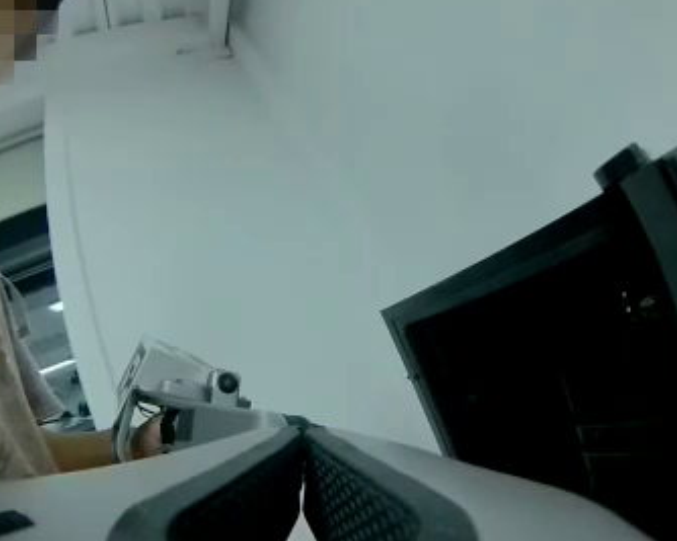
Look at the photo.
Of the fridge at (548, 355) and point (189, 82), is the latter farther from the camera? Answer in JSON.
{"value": true}
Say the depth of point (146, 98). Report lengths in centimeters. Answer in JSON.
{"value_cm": 116.3}
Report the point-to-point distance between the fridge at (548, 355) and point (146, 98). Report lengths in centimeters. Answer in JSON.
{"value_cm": 174.4}
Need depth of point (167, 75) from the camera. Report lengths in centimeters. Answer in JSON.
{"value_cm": 124.8}
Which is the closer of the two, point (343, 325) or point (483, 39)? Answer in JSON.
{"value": "point (483, 39)"}
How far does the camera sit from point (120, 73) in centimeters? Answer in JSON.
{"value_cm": 115.6}
